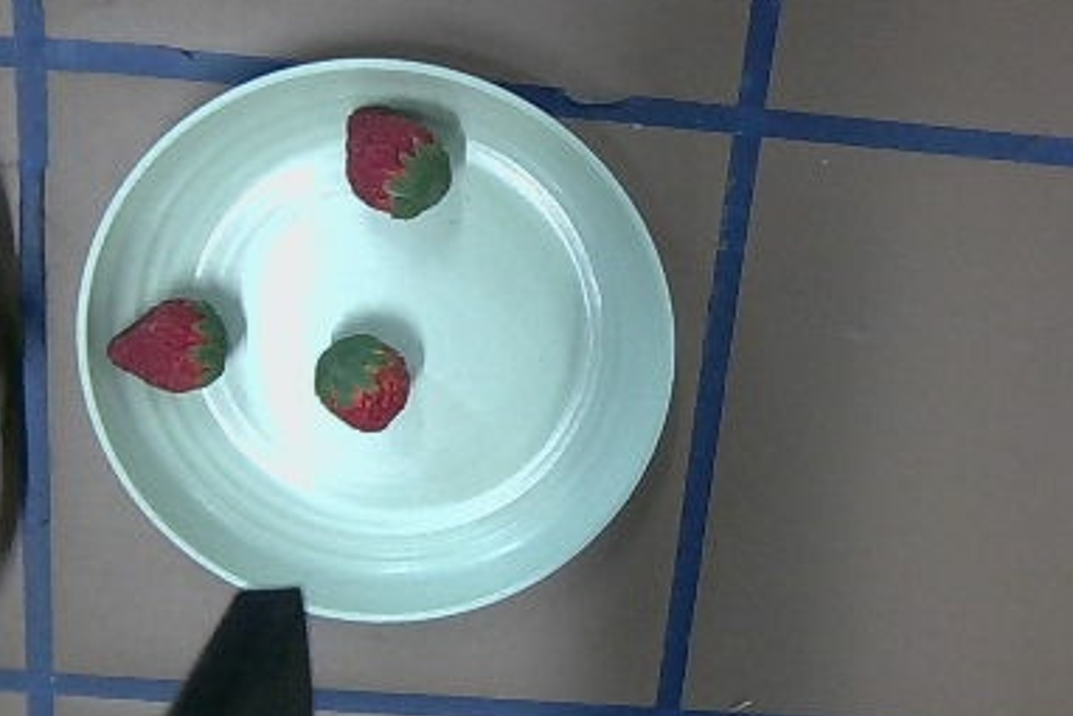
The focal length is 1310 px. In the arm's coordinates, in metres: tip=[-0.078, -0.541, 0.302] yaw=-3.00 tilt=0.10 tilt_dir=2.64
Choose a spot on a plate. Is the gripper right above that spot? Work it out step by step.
Plate: pixel (518, 296)
Where the gripper would land: (589, 184)
Gap right in the picture ≈ -0.025 m
Gap up in the picture ≈ -0.042 m
Picture right, in the arm's axes = (cos(yaw), sin(yaw)) = (cos(-3.00), sin(-3.00)) = (-0.990, -0.141)
Picture up, in the arm's axes = (-sin(yaw), cos(yaw)) = (0.141, -0.990)
Move = gap right * picture right + gap up * picture up = -0.025 * (-0.990, -0.141) + (-0.042) * (0.141, -0.990) = (0.019, 0.045) m
New position = tip + move = (-0.078, -0.541) + (0.019, 0.045) = (-0.059, -0.496) m
Length of the move = sqrt(0.019^2 + 0.045^2) = 0.049 m
Lined up (within 0.02 m)? 0.049 >= 0.02, so no
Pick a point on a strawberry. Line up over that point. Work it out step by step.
Strawberry: pixel (400, 169)
Where the gripper would land: (589, 184)
Gap right in the picture ≈ -0.060 m
Gap up in the picture ≈ 0.009 m
Picture right, in the arm's axes = (cos(yaw), sin(yaw)) = (cos(-3.00), sin(-3.00)) = (-0.990, -0.141)
Picture up, in the arm's axes = (-sin(yaw), cos(yaw)) = (0.141, -0.990)
Move = gap right * picture right + gap up * picture up = -0.060 * (-0.990, -0.141) + 0.009 * (0.141, -0.990) = (0.061, 0.000) m
New position = tip + move = (-0.078, -0.541) + (0.061, 0.000) = (-0.017, -0.541) m
Length of the move = sqrt(0.061^2 + 0.000^2) = 0.061 m
Lined up to begin with (within 0.02 m)? 0.061 >= 0.02, so no
